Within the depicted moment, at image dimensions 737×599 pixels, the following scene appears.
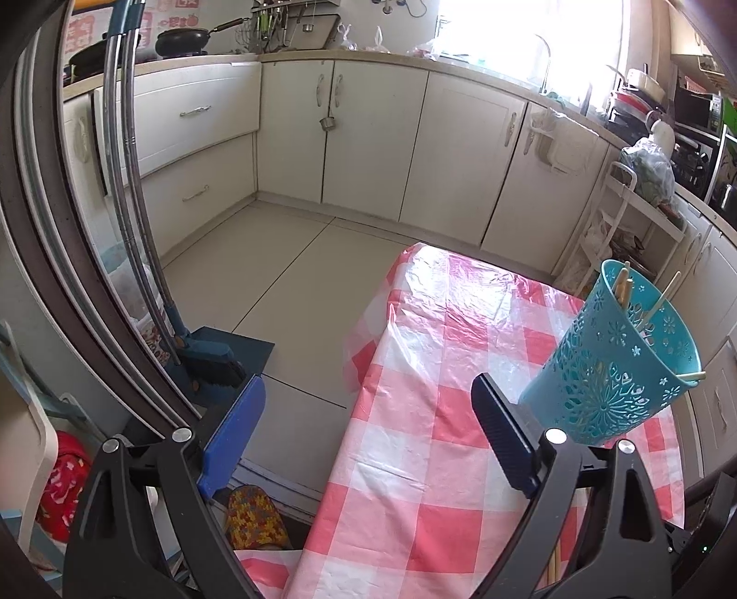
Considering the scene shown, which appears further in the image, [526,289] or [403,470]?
[526,289]

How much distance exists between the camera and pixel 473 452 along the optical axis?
204mm

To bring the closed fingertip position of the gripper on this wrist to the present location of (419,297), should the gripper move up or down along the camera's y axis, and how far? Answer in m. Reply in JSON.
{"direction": "up", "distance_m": 0.037}

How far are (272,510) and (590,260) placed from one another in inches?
47.03

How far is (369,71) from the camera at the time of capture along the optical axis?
80.6cm

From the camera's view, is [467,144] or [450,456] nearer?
[450,456]

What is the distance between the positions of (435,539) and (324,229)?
1216 mm

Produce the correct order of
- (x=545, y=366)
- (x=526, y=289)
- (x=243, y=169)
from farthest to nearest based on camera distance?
(x=243, y=169) → (x=526, y=289) → (x=545, y=366)

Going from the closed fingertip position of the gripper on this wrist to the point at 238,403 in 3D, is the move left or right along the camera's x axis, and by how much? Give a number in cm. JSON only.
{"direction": "left", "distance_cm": 4.6}

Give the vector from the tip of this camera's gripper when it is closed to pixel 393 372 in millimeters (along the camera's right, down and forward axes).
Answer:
(25, 32, 121)

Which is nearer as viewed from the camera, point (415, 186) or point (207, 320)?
point (207, 320)

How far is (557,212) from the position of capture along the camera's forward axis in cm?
90.8

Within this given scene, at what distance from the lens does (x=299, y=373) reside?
723mm

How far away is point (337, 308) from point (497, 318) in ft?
2.089

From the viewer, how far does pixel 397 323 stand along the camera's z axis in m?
0.299

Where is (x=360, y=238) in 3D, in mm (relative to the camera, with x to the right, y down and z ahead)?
(-26, -266, 1218)

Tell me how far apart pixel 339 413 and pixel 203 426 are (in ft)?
2.093

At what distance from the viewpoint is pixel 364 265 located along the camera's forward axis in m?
1.088

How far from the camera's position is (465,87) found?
0.752 meters

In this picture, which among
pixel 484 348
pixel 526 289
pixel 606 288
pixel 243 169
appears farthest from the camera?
pixel 243 169

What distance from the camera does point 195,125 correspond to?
0.721 metres

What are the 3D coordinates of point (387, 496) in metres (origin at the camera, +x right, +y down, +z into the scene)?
(0.015, 0.144, 0.171)

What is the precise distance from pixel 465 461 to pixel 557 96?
1180mm

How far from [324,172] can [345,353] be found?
96.0 cm

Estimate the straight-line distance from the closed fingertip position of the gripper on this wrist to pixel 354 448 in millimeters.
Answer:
104

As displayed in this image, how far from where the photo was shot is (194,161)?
0.823 metres

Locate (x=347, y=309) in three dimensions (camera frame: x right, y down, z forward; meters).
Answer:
(-0.062, 0.031, 0.913)
